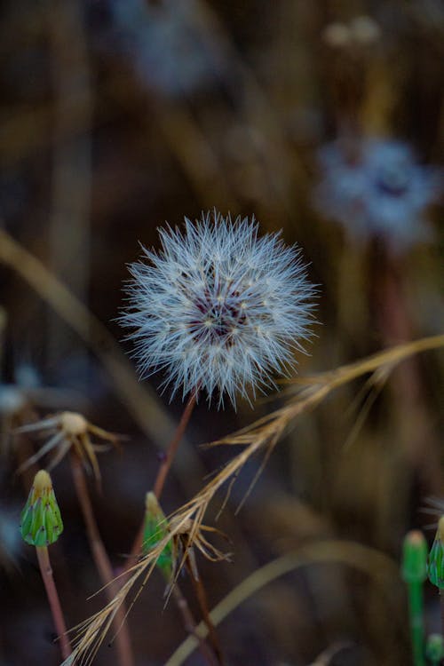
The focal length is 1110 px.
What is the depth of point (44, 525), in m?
0.204
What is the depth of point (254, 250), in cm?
22.7
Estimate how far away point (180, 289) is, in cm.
22.8
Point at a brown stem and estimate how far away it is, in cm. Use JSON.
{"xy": [163, 472], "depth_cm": 21.8}
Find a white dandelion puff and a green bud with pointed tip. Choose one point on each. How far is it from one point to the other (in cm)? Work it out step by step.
White dandelion puff: pixel (218, 307), depth ≈ 22.3 cm
Green bud with pointed tip: pixel (157, 535), depth ≈ 20.8 cm
Difference in the image plane ≈ 4.4 cm
Depth difference = 22.3 - 20.8 = 1.5 cm
Total distance = sqrt(difference in the image plane^2 + depth difference^2) = sqrt(4.4^2 + 1.5^2) = 4.6 cm
